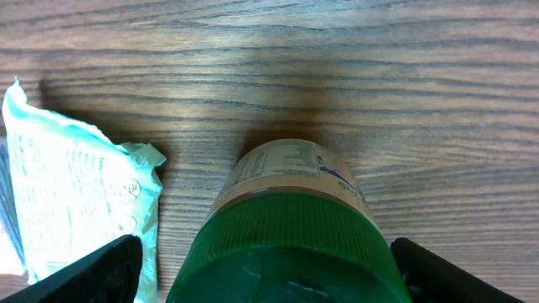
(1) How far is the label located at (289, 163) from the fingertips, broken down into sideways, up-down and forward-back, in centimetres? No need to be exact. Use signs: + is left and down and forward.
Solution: -1, -2, 2
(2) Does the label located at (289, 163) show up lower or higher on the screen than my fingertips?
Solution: higher
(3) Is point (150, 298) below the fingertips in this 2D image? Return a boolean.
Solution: true
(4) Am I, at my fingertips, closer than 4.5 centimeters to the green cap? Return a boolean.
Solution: true
